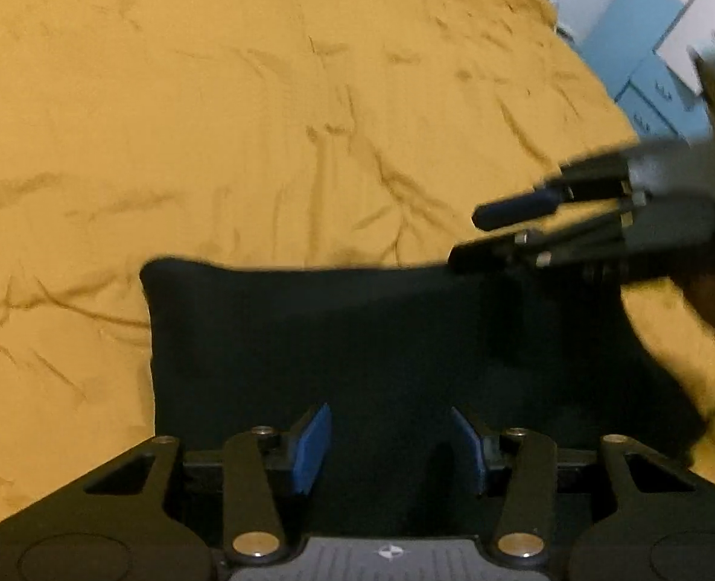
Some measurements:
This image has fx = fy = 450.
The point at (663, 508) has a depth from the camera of 56 millimeters.
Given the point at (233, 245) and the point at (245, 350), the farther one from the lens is the point at (233, 245).
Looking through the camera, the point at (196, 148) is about 272 millimeters away.
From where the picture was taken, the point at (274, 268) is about 237 millimeters away.
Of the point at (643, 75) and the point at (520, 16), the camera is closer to the point at (520, 16).
